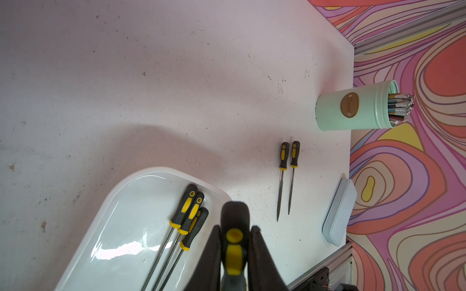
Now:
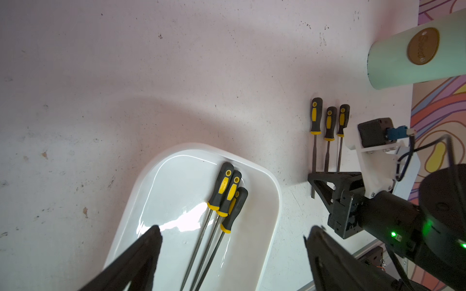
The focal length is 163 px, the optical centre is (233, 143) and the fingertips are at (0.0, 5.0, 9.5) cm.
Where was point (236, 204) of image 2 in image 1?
[196, 222]
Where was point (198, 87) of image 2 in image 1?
[173, 117]
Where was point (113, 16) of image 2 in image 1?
[104, 54]
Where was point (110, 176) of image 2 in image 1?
[76, 191]
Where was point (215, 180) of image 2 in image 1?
[179, 199]
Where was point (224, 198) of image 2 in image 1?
[186, 216]
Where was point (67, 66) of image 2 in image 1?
[53, 90]
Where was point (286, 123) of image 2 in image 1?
[247, 153]
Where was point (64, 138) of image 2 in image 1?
[36, 153]
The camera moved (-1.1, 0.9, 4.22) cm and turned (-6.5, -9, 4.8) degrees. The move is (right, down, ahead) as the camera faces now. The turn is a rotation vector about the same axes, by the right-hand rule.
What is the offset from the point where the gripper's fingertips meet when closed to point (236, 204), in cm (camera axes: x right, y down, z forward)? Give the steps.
Same point in image 1: (196, 222)
Lens distortion: small
Without the rotation = (196, 222) rotated by (6.5, 9, -4.8) degrees = (229, 201)
Disparity in x = 229 - 236 = -7 px, too small to triangulate
Depth by eye ≈ 22.5 cm
Right of the camera ≈ 0.3 cm
Down from the camera ≈ 7.9 cm
Offset = (right, down, depth) - fingertips = (0.3, 7.9, 22.5) - (0.0, 5.0, 9.5) = (0.3, 2.9, 13.0) cm
Is that point where the fingertips would close? no
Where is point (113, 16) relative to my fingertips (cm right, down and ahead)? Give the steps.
Same point in image 1: (104, 54)
Lens distortion: small
Without the rotation = (104, 54) rotated by (6.5, 9, -4.8) degrees = (128, 50)
Disparity in y = 50 - 16 = 34 px
Pixels from centre = 50 - 143 = -93 px
Depth = (focal length × move down - pixels from centre × move ahead) / disparity = (163 × 0.9 - (-93) × 4.22) / 34 = (146.7 - (-392.46)) / 34 = 539.16 / 34 = 15.9 cm
Right of the camera ≈ -11.8 cm
Down from the camera ≈ -11.6 cm
Offset = (right, down, depth) - fingertips = (-11.8, -11.6, 15.9) - (0.0, 5.0, 9.5) = (-11.8, -16.6, 6.4) cm
Is that point where the fingertips would close? no
